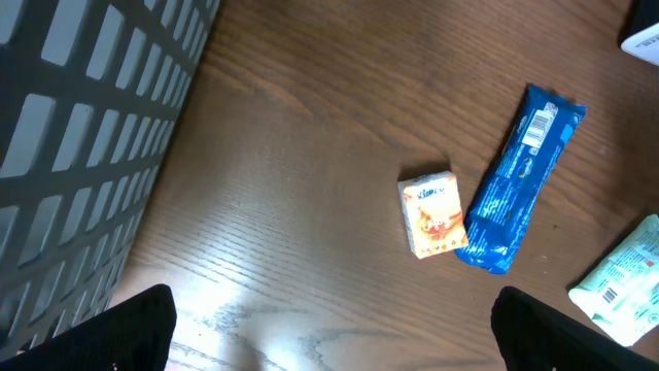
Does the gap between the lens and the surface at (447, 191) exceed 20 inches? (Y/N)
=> N
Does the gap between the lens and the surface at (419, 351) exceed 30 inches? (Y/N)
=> N
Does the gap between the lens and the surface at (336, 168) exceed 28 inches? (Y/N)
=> N
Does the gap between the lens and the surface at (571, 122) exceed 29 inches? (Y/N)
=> N
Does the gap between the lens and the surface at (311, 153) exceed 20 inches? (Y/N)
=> N
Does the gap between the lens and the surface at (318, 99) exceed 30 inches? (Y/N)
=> N
